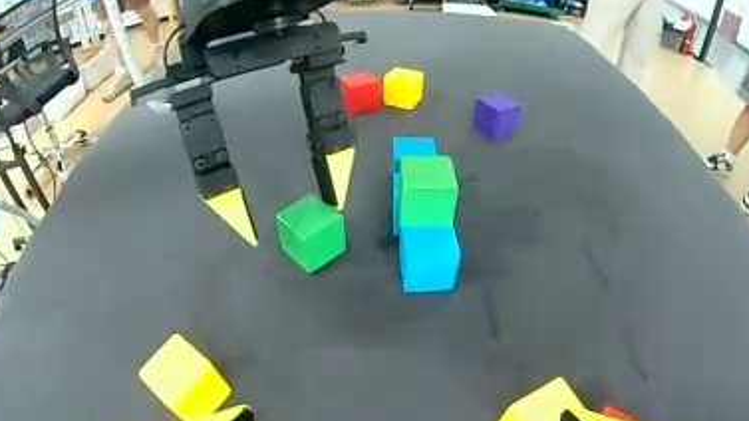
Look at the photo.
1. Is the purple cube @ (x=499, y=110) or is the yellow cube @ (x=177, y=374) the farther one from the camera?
purple cube
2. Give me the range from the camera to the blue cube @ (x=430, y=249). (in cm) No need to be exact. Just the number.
23
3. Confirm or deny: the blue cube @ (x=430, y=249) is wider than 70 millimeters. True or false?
False.
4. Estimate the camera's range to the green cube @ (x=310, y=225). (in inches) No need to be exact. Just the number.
9
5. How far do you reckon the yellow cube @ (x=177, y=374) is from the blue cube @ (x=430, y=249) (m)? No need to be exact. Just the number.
0.14
